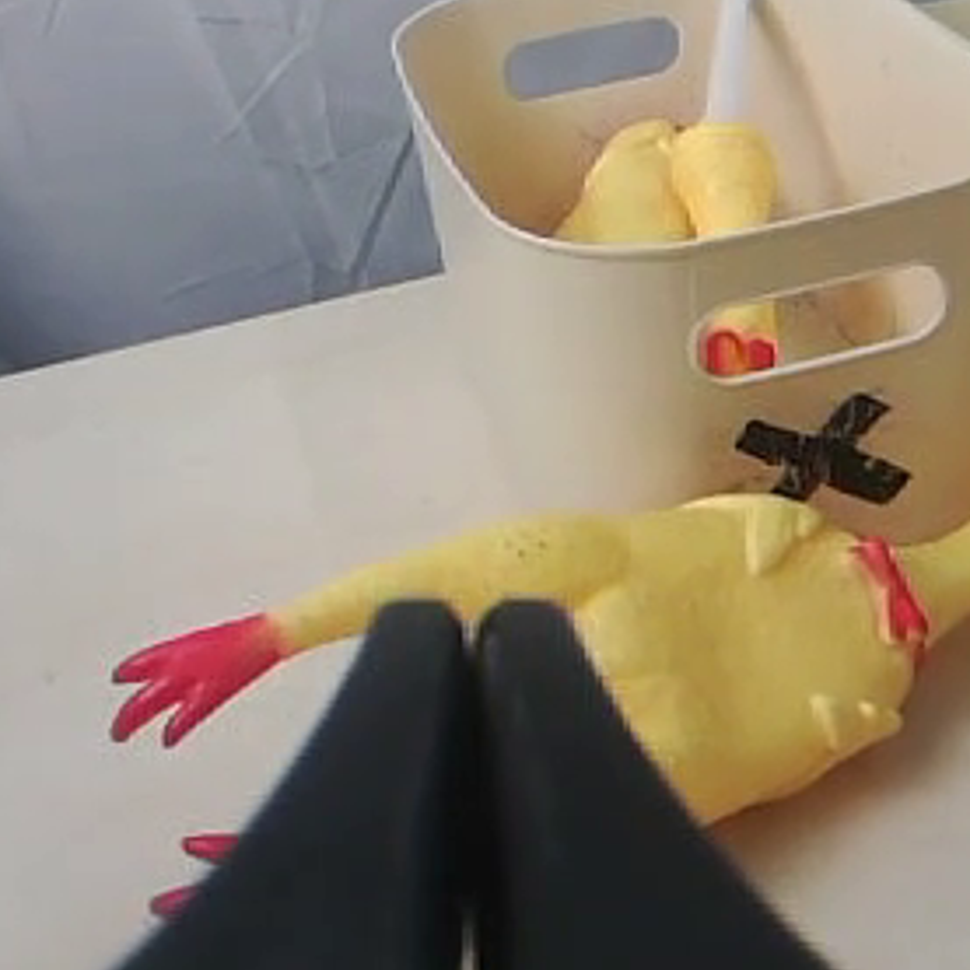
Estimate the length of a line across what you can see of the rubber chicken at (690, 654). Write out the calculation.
Physical size ~ 8.2 cm
Edges: (665, 513), (720, 812)
Size in pixels = sqrt((720 - 665)**2 + (812 - 513)**2) = 304 px
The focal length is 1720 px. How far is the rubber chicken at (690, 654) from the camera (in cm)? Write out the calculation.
Depth = focal length * physical size / size in pixels = 1720 * 8.2 / 304 = 46.4 cm
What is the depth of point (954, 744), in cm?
50.5
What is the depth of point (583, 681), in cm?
10.0
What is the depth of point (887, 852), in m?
0.473
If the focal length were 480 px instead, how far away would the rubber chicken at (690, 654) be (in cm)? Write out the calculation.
Depth = focal length * physical size / size in pixels = 480 * 8.2 / 304 = 12.9 cm
